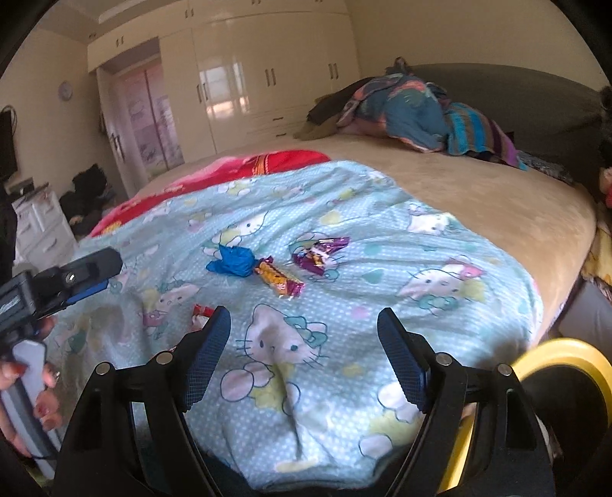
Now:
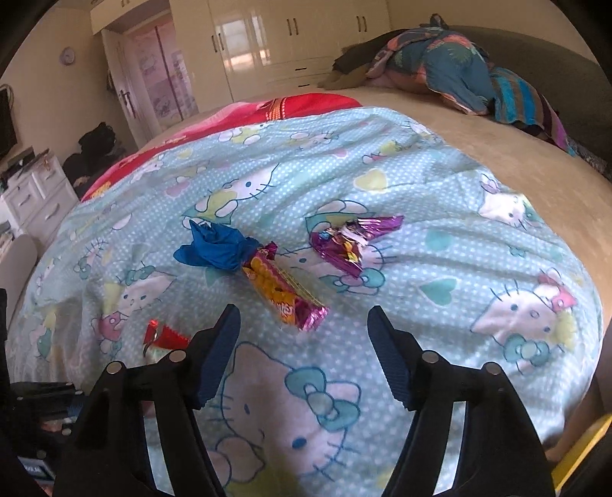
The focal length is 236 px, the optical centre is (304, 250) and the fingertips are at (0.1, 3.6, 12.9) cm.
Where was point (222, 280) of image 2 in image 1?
[239, 281]
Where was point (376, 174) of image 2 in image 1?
[333, 214]
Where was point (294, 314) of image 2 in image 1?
[286, 288]
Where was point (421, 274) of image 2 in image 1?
[361, 269]
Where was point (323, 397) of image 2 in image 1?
[305, 331]
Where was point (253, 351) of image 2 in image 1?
[265, 307]
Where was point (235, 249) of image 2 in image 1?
[248, 260]
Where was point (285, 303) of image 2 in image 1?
[280, 283]
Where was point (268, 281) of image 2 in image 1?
[271, 273]
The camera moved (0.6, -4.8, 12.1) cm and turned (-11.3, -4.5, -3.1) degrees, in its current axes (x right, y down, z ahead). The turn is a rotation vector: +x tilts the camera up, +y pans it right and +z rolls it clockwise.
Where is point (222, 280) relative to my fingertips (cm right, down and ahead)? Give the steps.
In image 1: (239, 281)
Lens distortion: small
With the camera's turn undone = (239, 281) rotated by (11.3, 4.5, 3.1) degrees = (259, 231)
Disparity in y = 231 - 280 = -49 px
Pixels from centre = 231 - 250 = -19 px
Depth = (focal length × move down - pixels from centre × move ahead) / disparity = (236 × (-4.8) - (-19) × 12.1) / (-49) = (-1132.8 - (-229.9)) / (-49) = -902.9 / (-49) = 18.4 cm
Right of the camera ≈ -6.7 cm
Down from the camera ≈ 2.5 cm
From the fingertips = (right, down, depth) - fingertips = (-6.7, 2.5, 18.4) - (0.1, 3.6, 12.9) = (-6.8, -1.1, 5.5) cm
If I closed now, would that point be between the fingertips? no
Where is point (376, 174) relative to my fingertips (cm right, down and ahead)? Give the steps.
In image 1: (333, 214)
Lens distortion: too large to triangulate
Depth ≈ 23.4 cm
Right of the camera ≈ 7.6 cm
Down from the camera ≈ -8.1 cm
From the fingertips = (right, down, depth) - fingertips = (7.6, -8.1, 23.4) - (0.1, 3.6, 12.9) = (7.5, -11.7, 10.5) cm
If I closed now, would that point be between the fingertips? no
